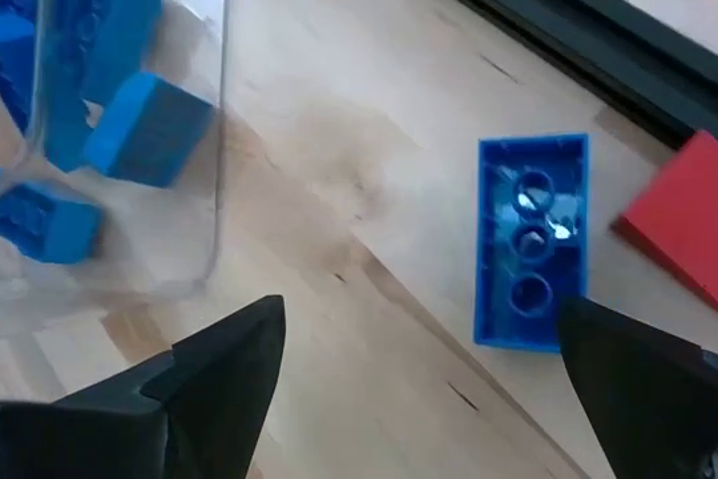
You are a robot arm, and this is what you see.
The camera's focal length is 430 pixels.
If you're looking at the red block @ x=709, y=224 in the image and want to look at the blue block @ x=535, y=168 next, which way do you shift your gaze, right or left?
left
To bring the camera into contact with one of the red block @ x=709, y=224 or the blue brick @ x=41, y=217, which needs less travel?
the red block
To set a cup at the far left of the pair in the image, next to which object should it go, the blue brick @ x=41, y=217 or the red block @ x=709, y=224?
the blue brick
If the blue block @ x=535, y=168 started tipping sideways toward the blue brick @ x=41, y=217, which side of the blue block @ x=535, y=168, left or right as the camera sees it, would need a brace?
left
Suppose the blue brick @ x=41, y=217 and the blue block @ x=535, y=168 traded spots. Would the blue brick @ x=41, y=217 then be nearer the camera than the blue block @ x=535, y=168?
yes
